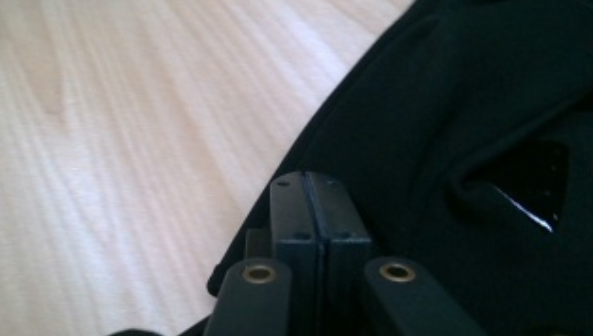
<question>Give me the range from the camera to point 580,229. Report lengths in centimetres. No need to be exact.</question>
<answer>10 centimetres.</answer>
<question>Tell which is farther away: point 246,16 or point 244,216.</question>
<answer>Point 246,16.</answer>
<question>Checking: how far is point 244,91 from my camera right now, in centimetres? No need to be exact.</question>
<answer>13 centimetres.</answer>
